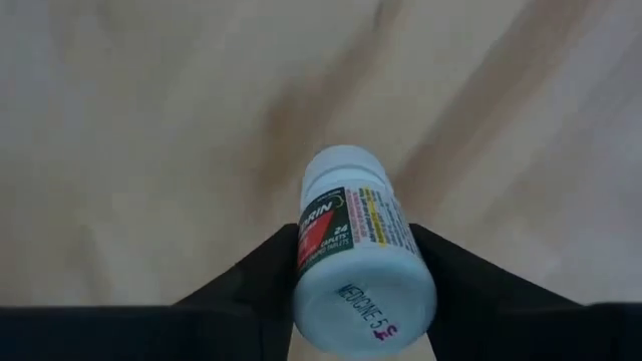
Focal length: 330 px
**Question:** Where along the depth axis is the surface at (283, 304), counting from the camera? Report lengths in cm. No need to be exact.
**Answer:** 8

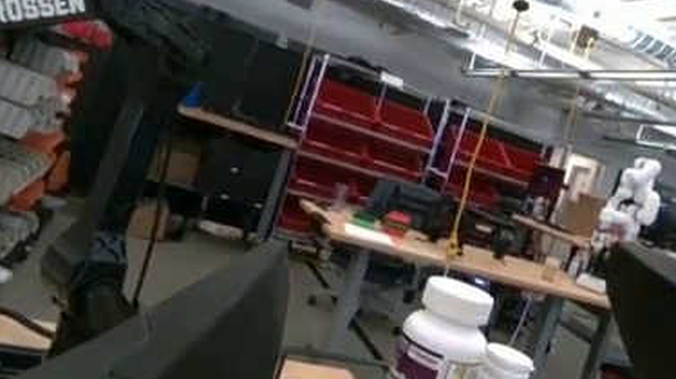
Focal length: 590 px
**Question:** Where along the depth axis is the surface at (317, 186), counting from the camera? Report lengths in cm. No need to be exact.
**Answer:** 440

